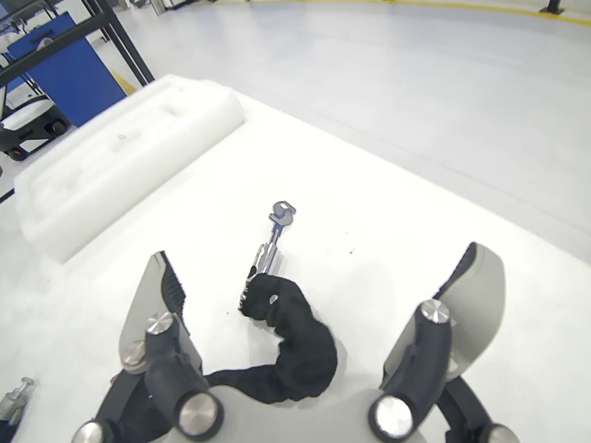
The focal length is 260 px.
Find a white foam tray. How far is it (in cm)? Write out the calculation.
Location: (109, 164)
Edge pixels: (23, 232), (215, 83)
Apparent size = √((215 − 23)² + (232 − 83)²) = 243 px
Physical size ≈ 30.3 cm
Distance from the camera = focal length × physical size ÷ apparent size = 260 × 30.3 ÷ 243 = 32.4 cm
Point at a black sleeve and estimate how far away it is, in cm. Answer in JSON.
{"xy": [304, 370], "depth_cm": 13.5}
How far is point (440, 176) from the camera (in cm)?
105.0
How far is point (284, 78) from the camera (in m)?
1.877
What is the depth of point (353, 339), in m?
0.176
